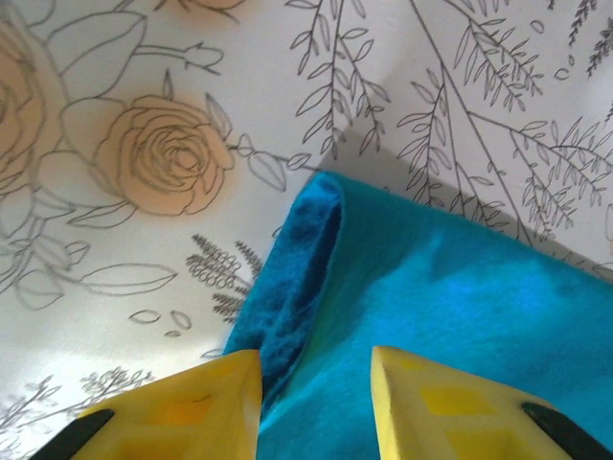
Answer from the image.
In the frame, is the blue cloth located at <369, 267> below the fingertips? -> No
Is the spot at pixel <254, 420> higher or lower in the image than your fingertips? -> Lower
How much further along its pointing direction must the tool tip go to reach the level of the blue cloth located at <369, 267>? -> 18 mm
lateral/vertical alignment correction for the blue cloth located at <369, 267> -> Right by 14 mm, then up by 18 mm
